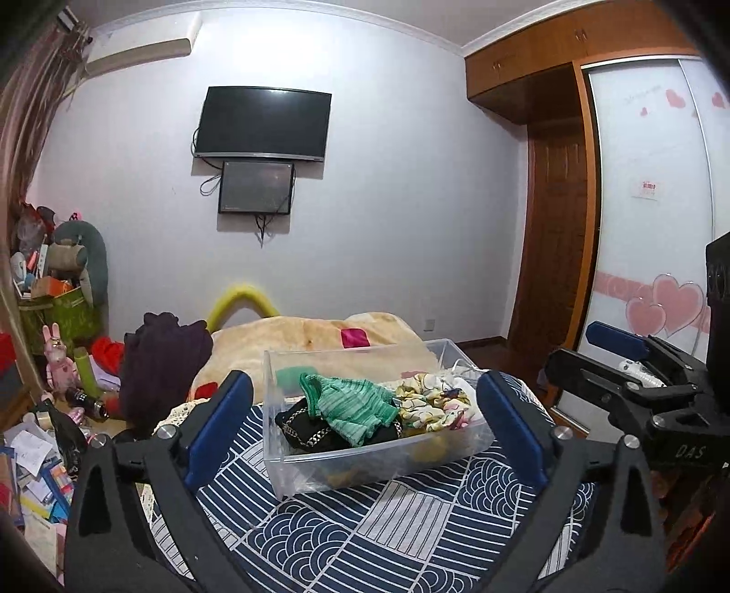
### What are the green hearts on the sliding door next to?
The hearts are pink, not green.

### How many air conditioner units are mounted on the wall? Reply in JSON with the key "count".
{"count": 1}

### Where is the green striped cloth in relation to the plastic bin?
The green striped cloth is in the clear plastic bin, on top of a black cloth.

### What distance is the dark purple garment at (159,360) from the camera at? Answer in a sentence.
The distance between the lens and the dark purple garment at (159,360) is 57.8 cm.

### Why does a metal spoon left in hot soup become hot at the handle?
Metal conducts heat well, so heat travels from the soup along the spoon to the handle.

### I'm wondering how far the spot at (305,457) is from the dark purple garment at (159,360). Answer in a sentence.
The direct distance between the dark purple garment at (159,360) and the spot at (305,457) works out to 62.9 cm.

